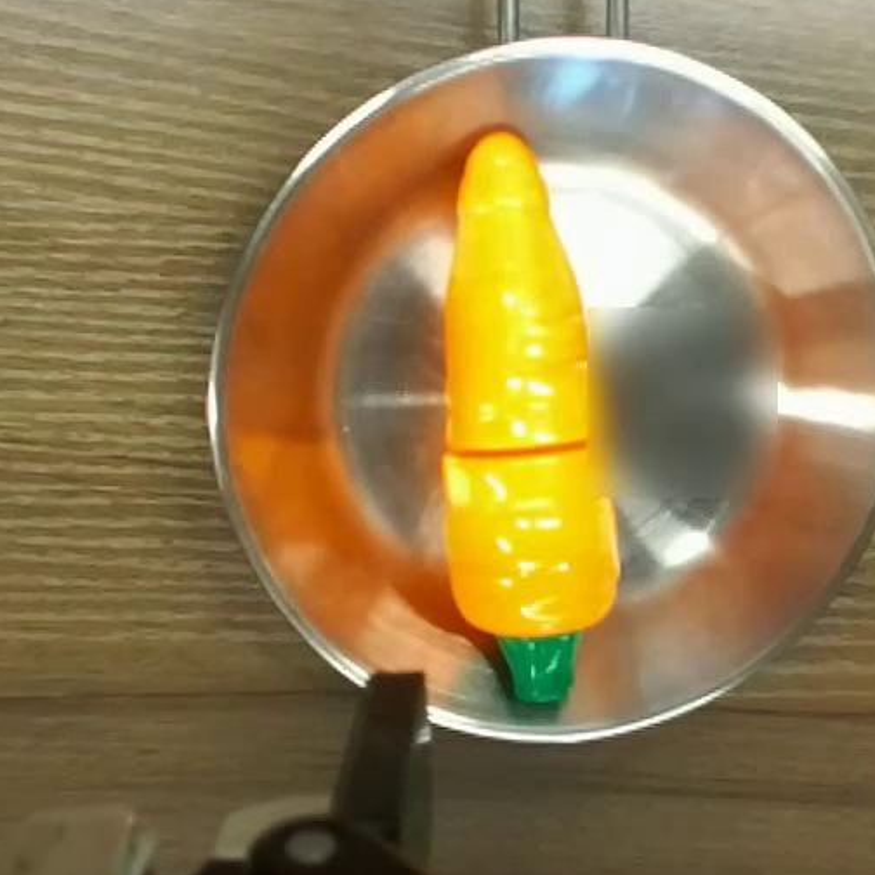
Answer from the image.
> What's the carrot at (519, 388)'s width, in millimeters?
Approx. 30 mm
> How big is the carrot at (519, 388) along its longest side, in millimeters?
Approx. 117 mm
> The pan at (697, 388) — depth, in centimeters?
Approx. 27.9 cm
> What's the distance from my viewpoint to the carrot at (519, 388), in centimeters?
Approx. 24.2 cm
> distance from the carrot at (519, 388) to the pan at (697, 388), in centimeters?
Approx. 5.3 cm
